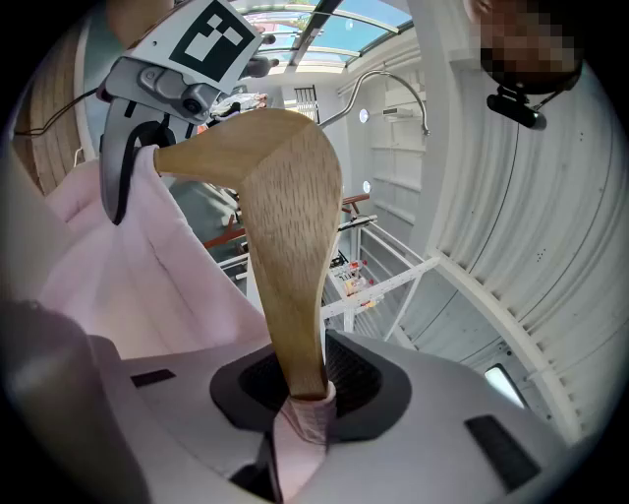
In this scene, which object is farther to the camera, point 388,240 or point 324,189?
point 388,240

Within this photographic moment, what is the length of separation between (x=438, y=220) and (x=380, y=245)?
0.89 m

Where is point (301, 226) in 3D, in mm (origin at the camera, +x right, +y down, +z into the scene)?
(-6, -12, 67)

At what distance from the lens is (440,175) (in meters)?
0.97

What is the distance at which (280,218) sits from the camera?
0.216 ft

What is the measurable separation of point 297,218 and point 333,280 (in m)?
0.70

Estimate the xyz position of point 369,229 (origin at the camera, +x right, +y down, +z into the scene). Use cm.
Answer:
(41.5, -17.5, 108.8)

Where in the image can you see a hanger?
[289, 236]

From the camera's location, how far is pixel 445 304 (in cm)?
153.8

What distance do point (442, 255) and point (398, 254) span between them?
3.610ft

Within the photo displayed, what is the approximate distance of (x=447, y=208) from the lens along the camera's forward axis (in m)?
1.16

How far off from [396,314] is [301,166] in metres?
1.17

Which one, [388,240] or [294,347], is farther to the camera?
[388,240]

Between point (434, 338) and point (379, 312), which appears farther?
point (434, 338)

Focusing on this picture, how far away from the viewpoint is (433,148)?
0.91 meters

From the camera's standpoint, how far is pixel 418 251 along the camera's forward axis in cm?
151.3

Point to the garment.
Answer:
[129, 276]

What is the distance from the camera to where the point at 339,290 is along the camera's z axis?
0.69 metres

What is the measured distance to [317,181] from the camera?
65 mm
